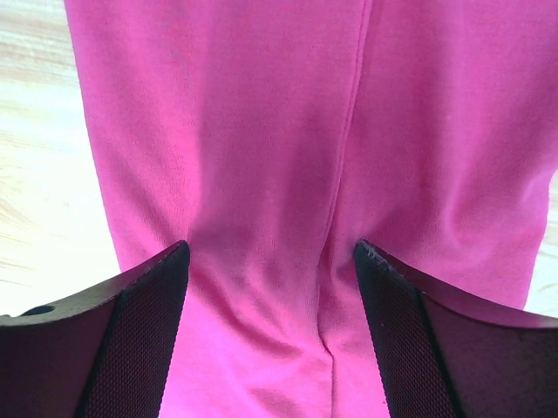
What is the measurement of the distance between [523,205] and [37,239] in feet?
0.70

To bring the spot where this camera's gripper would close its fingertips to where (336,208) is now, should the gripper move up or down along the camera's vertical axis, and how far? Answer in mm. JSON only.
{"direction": "up", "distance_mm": 20}

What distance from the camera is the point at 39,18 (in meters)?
0.12

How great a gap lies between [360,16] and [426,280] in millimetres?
88

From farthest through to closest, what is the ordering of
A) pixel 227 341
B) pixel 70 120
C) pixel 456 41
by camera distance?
1. pixel 227 341
2. pixel 70 120
3. pixel 456 41

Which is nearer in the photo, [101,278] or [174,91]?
[174,91]

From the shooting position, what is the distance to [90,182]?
0.15m

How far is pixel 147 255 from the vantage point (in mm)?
152

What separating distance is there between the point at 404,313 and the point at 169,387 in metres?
0.15

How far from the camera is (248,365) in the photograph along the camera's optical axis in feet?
0.56

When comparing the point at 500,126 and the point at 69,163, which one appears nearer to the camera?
the point at 500,126

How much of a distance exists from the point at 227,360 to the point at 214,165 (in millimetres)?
103

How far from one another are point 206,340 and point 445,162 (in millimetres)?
137

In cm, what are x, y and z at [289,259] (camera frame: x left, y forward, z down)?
(-0.6, 14.7, 2.3)

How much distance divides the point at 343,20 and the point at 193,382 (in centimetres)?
18.6

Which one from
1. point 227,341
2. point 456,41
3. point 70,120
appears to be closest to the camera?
point 456,41

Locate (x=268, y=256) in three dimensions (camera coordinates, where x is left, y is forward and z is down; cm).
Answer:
(0.3, 14.6, 2.1)

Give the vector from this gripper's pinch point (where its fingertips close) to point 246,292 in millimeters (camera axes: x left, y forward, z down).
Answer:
(12, 4, 18)

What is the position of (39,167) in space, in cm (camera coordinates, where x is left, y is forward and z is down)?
(10.2, 14.5, -1.7)

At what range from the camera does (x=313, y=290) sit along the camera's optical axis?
5.95 inches

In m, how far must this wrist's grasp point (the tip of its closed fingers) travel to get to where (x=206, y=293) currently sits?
0.04

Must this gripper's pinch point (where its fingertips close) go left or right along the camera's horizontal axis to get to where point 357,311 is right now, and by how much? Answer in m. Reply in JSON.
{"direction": "right", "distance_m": 0.038}

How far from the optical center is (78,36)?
0.12 m

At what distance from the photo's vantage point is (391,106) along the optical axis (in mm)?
124

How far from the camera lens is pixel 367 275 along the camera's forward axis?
0.440 feet

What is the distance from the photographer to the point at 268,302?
15.3cm

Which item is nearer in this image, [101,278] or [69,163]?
[69,163]
